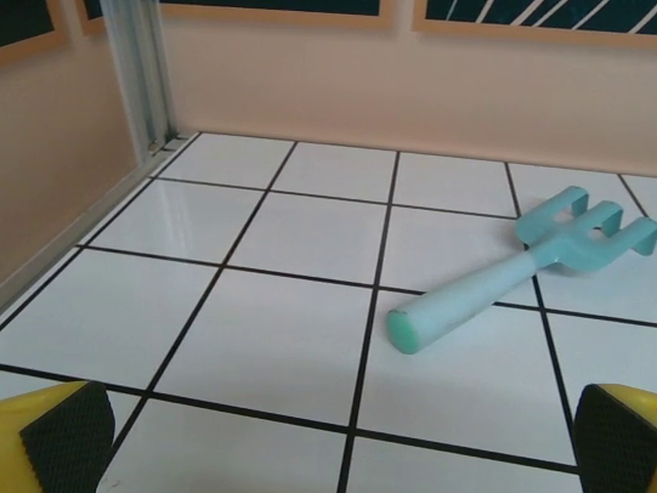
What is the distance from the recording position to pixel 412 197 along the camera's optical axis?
38.7 centimetres

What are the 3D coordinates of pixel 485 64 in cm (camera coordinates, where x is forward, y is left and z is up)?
(43.1, -14.4, 16.7)

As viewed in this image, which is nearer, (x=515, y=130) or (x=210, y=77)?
(x=515, y=130)

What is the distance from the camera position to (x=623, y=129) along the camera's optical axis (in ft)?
1.426

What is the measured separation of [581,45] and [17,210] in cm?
48.1

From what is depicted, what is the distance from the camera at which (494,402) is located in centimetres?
23.1

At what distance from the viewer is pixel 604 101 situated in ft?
1.398

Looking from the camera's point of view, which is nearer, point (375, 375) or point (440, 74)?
point (375, 375)

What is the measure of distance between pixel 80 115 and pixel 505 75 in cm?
38.5

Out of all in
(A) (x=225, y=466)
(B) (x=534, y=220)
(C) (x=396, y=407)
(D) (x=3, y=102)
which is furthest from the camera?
(D) (x=3, y=102)

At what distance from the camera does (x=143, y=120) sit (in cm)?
49.8

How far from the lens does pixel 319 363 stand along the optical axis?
0.250 meters

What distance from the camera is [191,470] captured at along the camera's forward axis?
0.203 metres

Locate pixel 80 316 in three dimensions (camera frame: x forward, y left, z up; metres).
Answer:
(0.276, 0.141, -0.040)

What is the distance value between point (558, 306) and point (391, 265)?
0.104 m

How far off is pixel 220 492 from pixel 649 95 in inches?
18.10

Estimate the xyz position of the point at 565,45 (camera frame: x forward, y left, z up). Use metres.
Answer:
(0.409, -0.208, 0.176)

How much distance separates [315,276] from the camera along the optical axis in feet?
1.008

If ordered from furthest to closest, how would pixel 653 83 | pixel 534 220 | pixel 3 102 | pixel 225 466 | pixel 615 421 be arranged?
pixel 653 83
pixel 3 102
pixel 534 220
pixel 225 466
pixel 615 421

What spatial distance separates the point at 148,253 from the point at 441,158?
0.891 feet

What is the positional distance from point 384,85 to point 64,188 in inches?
11.95

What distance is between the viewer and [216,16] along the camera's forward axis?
457mm
